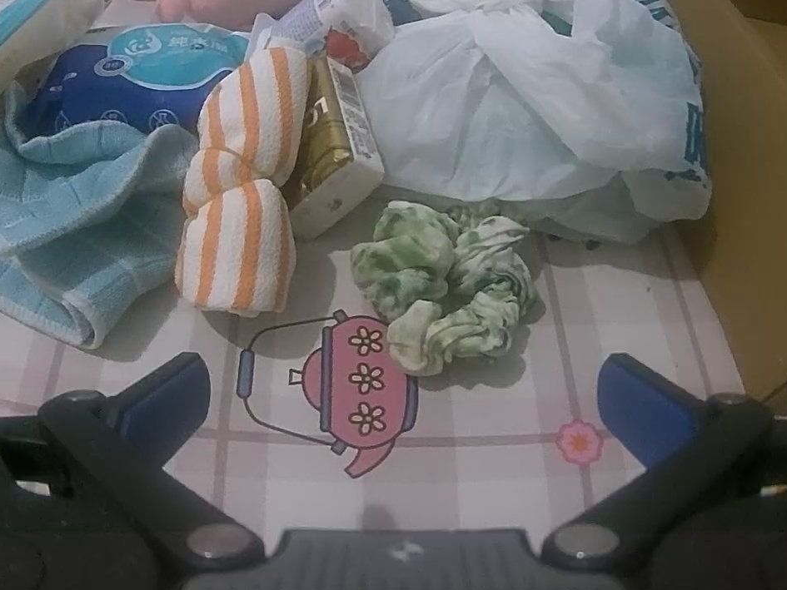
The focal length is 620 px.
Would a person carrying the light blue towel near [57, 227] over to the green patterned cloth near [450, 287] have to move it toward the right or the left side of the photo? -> right
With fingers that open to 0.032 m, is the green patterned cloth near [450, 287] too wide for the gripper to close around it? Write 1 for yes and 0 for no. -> 1
